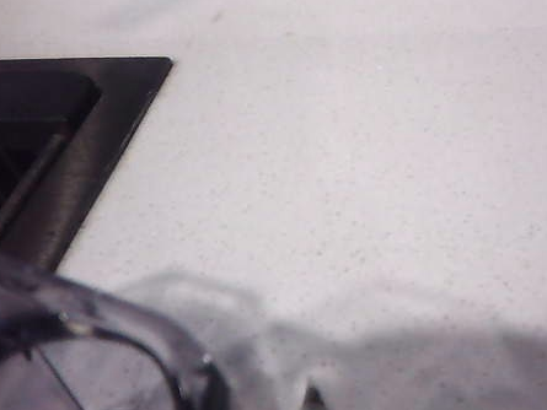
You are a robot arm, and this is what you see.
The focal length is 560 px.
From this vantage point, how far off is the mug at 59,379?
Around 16.8 cm.
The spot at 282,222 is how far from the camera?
Around 19.6 cm.
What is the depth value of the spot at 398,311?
Around 16.4 cm.
